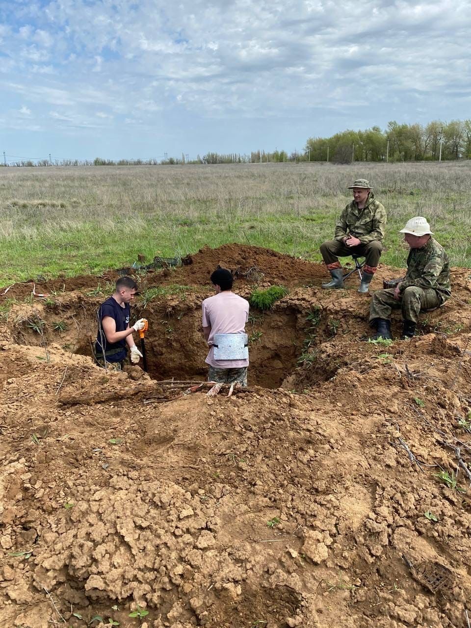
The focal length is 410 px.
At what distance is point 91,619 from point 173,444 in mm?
1066

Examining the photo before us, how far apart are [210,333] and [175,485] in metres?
1.80

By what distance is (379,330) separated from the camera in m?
4.72

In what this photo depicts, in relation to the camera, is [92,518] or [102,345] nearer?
[92,518]

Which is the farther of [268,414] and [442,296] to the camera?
[442,296]

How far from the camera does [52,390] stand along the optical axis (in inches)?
140

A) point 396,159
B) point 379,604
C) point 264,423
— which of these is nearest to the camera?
point 379,604

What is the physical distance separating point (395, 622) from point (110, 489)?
1537 millimetres

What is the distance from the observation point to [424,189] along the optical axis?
1716 cm

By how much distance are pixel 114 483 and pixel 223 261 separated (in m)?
4.80

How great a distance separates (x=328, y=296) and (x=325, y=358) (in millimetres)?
1473

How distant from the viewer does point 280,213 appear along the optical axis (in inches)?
494

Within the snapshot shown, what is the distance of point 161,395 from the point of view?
11.1 feet

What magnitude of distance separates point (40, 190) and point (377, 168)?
26.9 m

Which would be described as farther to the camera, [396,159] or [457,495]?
[396,159]

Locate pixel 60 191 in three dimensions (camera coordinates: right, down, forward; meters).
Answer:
(-8.67, -6.07, 20.55)

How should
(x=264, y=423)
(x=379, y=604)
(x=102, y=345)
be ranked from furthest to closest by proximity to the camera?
1. (x=102, y=345)
2. (x=264, y=423)
3. (x=379, y=604)

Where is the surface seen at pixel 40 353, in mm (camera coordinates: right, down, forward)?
(-2058, 418, 4387)

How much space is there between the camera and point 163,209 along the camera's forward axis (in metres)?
13.8

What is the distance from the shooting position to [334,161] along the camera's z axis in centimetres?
5028

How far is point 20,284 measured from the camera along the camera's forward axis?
620 cm

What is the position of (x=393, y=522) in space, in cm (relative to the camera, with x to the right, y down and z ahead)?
(82, 108, 215)

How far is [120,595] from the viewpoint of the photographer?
1.88 m
